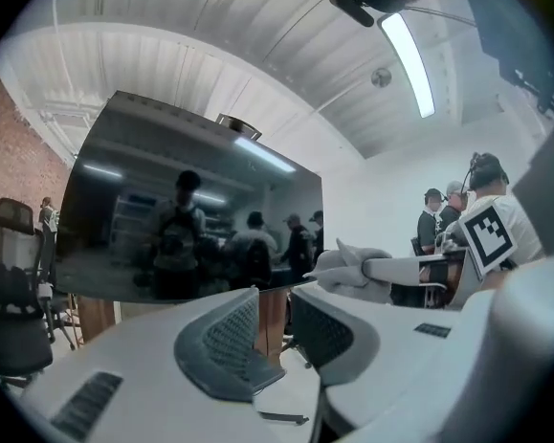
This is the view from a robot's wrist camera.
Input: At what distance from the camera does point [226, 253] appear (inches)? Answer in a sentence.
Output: The depth of point [226, 253] is 23.2 in.
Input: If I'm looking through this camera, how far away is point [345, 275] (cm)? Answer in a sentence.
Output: From the lens, point [345, 275] is about 18.9 cm away.
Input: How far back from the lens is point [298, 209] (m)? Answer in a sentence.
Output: In camera coordinates, point [298, 209] has a depth of 0.873 m.
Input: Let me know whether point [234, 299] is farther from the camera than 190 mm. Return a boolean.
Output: false
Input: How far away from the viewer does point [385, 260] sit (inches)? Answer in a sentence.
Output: From the lens, point [385, 260] is about 6.1 in away.
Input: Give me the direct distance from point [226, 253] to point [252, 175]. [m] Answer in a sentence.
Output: Point [252, 175] lies at a distance from point [226, 253] of about 0.392 m.
